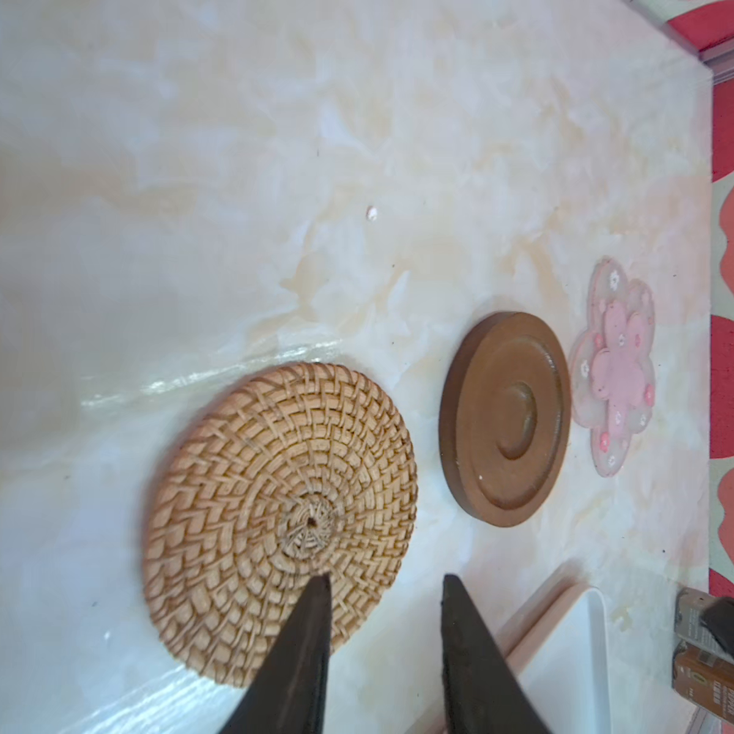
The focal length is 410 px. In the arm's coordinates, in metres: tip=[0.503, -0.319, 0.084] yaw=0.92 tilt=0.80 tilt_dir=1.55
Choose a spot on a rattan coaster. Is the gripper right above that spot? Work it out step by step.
Rattan coaster: pixel (279, 520)
Going straight down, the gripper lands at: (273, 510)
Gap right in the image ≈ 0.002 m
Gap up in the image ≈ -0.005 m
Image right, in the arm's axes = (cos(yaw), sin(yaw)) = (cos(0.92), sin(0.92)) = (0.606, 0.796)
Image up, in the arm's axes = (-sin(yaw), cos(yaw)) = (-0.796, 0.606)
Move = gap right * image right + gap up * image up = 0.002 * (0.606, 0.796) + (-0.005) * (-0.796, 0.606) = (0.005, -0.001) m
Goal = tip + move = (0.503, -0.319) + (0.005, -0.001) = (0.508, -0.320) m
Distance to move = sqrt(0.005^2 + (-0.001)^2) = 0.005 m
Lined up (within 0.02 m)? 0.005 < 0.02, so yes
